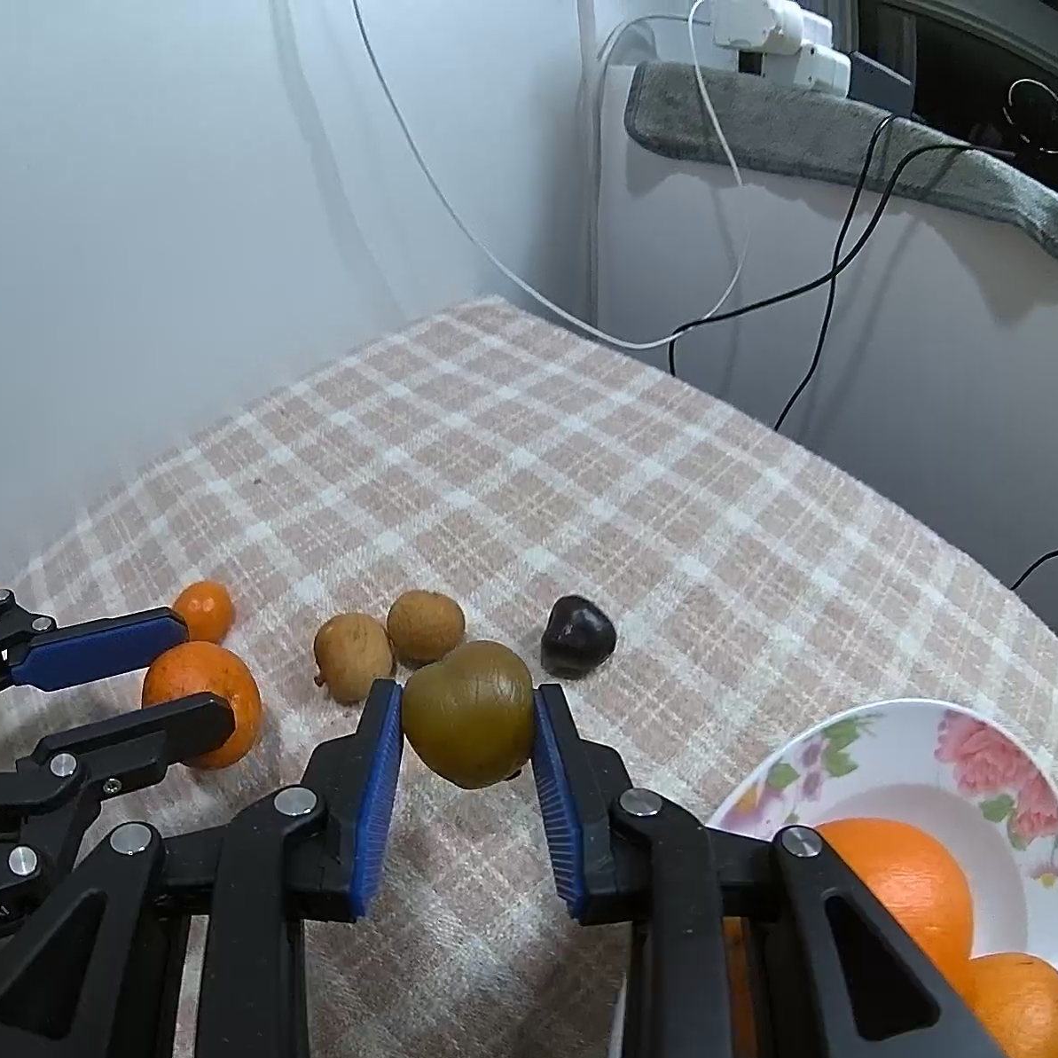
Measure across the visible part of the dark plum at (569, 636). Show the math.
Actual size ≈ 2.4 cm
Edge pixels: (545, 628), (613, 653)
Size in pixels = sqrt((613 - 545)^2 + (653 - 628)^2) = 72 px
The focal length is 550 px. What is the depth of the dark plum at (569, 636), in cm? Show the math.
Distance = focal length * actual size / size in pixels = 550 * 2.4 / 72 = 18.3 cm
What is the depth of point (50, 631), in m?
0.13
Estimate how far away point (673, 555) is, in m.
0.21
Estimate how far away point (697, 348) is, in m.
0.43
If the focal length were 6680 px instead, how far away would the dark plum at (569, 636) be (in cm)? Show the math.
Distance = focal length * actual size / size in pixels = 6680 * 2.4 / 72 = 222.7 cm
